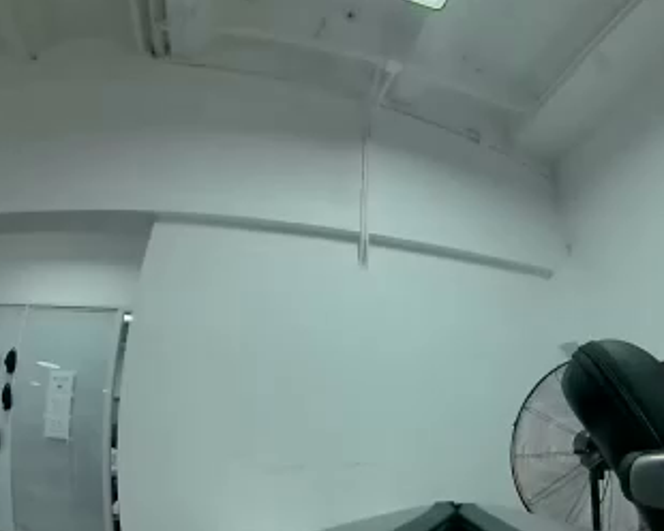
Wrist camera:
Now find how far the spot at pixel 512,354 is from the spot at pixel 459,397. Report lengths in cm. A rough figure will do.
42 cm

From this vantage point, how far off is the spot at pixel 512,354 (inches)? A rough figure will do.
58 in

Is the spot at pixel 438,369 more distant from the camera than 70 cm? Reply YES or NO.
YES

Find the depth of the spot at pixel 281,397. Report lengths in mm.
1289 mm

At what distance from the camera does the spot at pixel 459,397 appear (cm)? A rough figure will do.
133 cm

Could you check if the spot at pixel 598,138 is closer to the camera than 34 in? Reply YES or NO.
NO

